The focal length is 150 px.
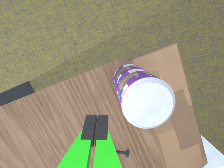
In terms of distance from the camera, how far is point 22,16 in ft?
3.071

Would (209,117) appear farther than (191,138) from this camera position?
Yes

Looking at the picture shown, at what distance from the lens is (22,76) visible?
3.349 feet

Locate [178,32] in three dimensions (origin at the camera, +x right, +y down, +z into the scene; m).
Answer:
(0.435, -0.337, 1.003)

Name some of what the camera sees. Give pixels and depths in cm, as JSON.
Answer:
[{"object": "bolt", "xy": [123, 152], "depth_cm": 30.0}, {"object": "can", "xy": [143, 96], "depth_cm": 14.3}]

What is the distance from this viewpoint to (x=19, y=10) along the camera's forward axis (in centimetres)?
92.8

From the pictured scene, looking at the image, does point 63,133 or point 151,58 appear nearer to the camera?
point 151,58

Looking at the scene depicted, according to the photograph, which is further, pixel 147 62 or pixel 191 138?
pixel 191 138

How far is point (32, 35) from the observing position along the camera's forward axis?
0.965 meters

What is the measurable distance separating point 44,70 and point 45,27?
0.903ft

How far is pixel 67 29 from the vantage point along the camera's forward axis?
0.966 metres

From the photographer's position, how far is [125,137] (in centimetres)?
30.3

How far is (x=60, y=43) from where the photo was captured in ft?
3.227

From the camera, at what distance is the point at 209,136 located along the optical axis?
3.929 ft

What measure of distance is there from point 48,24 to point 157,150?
953mm

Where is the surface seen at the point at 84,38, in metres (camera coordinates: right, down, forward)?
(-0.179, -0.294, 0.983)

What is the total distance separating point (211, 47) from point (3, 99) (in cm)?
128.3

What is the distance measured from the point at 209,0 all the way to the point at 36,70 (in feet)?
3.936
